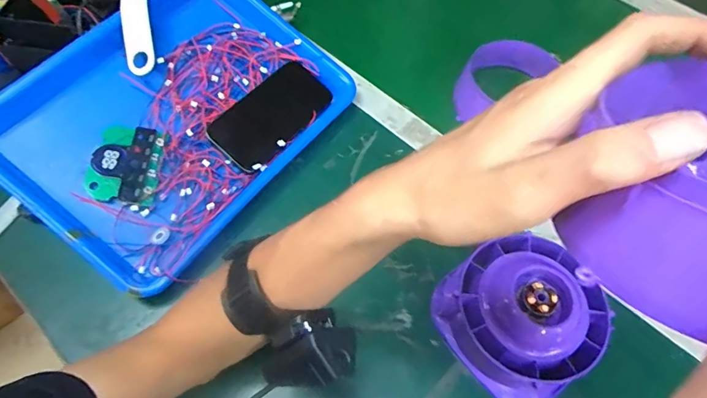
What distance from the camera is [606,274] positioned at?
0.165 meters

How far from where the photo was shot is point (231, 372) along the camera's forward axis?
40.1cm

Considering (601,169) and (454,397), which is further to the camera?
(454,397)

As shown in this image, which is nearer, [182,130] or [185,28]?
[182,130]

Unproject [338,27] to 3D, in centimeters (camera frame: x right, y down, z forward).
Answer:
(-3.2, -37.1, 98.3)

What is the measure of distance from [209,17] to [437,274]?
16.89 inches

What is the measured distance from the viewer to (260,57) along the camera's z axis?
0.535 metres

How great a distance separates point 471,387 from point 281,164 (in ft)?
0.929

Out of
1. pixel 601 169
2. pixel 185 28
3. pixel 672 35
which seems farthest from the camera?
pixel 185 28

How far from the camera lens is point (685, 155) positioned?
0.130 metres

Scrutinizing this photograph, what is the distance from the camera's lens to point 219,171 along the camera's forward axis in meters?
0.481

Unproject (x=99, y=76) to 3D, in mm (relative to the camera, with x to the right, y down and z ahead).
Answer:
(-276, -133, 493)

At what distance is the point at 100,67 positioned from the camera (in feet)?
1.616

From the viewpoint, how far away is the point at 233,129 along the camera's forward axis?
50.2 cm

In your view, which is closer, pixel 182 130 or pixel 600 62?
pixel 600 62

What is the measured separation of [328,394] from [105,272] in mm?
230

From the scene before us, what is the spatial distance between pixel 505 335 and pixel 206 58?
42.5cm

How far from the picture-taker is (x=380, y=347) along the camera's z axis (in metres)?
0.420

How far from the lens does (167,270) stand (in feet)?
1.393

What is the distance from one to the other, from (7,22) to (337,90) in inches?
14.72

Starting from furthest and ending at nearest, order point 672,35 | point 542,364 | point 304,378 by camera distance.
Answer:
point 304,378 → point 542,364 → point 672,35

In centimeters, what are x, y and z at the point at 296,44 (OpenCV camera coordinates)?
(-6.7, -18.2, 53.4)

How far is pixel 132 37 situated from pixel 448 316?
17.68 inches
